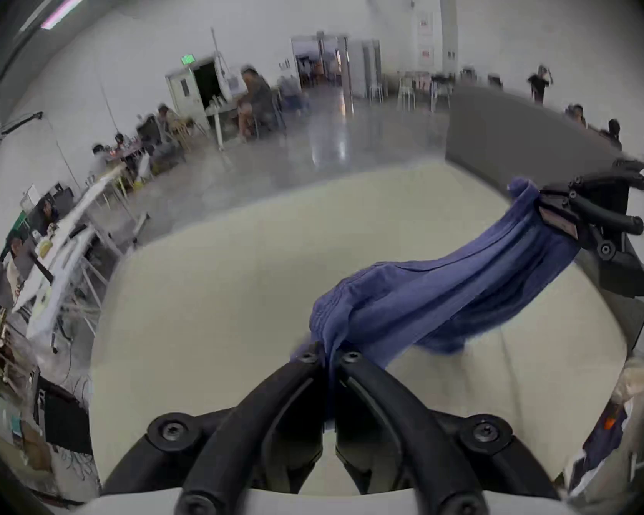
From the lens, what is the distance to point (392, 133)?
287.0cm

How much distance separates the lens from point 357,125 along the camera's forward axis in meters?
3.279

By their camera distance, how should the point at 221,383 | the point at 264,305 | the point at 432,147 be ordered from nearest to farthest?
the point at 221,383, the point at 264,305, the point at 432,147

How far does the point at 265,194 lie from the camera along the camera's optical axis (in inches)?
78.24

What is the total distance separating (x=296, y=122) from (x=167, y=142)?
2517mm

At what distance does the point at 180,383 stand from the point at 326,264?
0.569m

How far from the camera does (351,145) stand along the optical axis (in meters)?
2.612

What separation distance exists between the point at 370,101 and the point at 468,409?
251.57 inches

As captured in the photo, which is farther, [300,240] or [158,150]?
[158,150]

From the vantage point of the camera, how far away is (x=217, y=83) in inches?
164.24

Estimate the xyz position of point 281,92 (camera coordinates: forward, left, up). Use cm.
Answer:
(455.9, 108.5, 425.6)

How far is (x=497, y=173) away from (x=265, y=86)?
346.6 cm

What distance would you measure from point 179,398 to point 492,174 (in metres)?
1.479

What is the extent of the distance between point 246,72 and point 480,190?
3679 millimetres

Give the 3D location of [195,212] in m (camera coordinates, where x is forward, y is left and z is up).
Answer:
(1.975, 1.304, 0.446)

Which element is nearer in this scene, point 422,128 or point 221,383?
point 221,383

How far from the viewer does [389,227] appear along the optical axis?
0.757m

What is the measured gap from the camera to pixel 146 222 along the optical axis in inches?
80.96

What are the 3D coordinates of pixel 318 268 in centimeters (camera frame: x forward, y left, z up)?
(67.7, 1.1, -3.5)

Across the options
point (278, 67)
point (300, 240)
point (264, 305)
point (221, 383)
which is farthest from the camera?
point (278, 67)

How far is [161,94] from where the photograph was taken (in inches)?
145.15

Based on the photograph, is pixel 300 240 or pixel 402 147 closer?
pixel 300 240

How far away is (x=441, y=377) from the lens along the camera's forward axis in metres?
0.407
